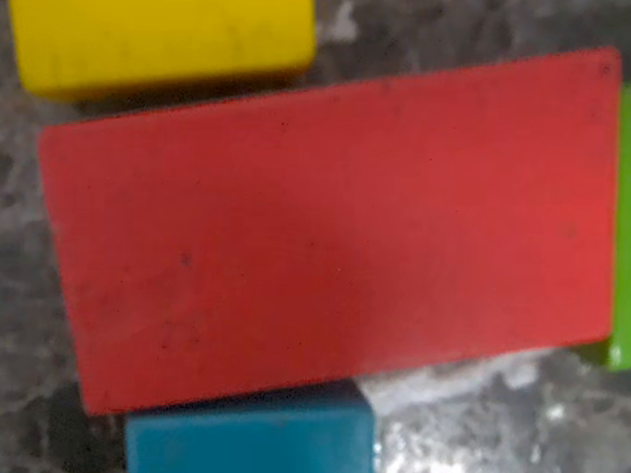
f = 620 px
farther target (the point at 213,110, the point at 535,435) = the point at 535,435
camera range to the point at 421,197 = 67 millimetres
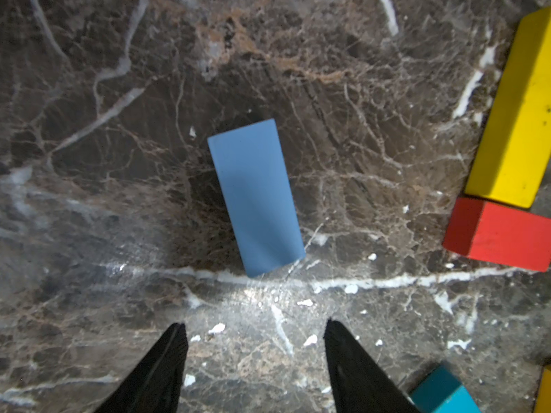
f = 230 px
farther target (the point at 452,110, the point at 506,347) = the point at 506,347
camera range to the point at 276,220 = 103 millimetres
